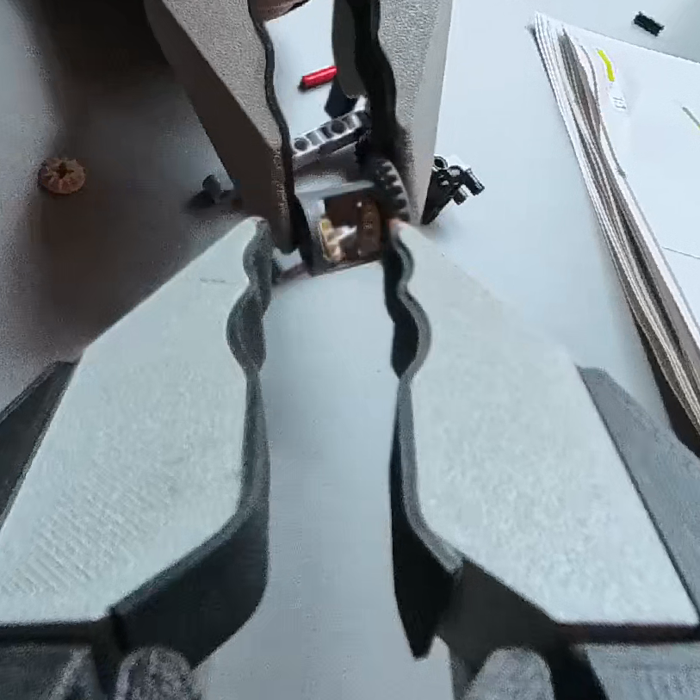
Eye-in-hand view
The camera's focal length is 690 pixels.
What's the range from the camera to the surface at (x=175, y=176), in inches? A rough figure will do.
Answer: 8
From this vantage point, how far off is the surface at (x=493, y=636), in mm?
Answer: 71
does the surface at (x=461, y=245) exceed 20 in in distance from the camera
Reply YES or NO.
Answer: NO
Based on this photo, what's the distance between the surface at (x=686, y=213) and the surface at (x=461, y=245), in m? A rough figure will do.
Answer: 0.11
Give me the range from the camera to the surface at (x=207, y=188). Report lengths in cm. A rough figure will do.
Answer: 21
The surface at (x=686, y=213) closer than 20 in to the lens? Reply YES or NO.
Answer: YES
